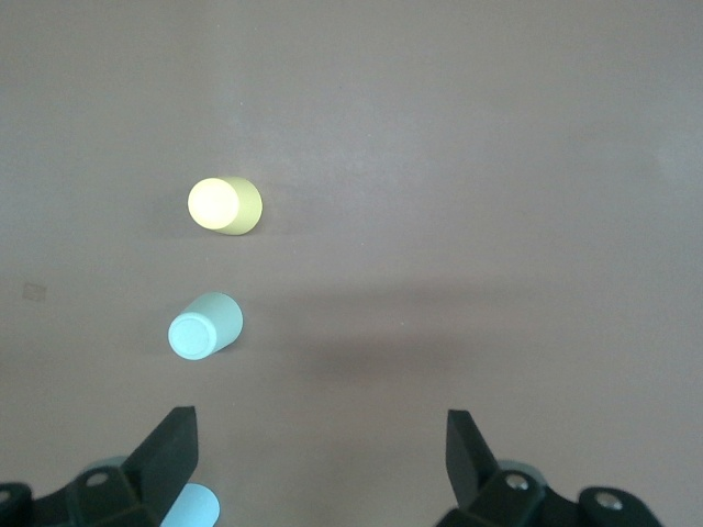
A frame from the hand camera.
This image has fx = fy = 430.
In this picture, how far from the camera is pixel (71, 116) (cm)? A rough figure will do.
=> 54
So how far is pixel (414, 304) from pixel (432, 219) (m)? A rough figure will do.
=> 0.11
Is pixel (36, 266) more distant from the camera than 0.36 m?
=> Yes
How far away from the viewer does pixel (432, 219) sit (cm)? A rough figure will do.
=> 55
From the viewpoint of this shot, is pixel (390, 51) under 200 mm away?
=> No
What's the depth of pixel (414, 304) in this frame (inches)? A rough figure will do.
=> 22
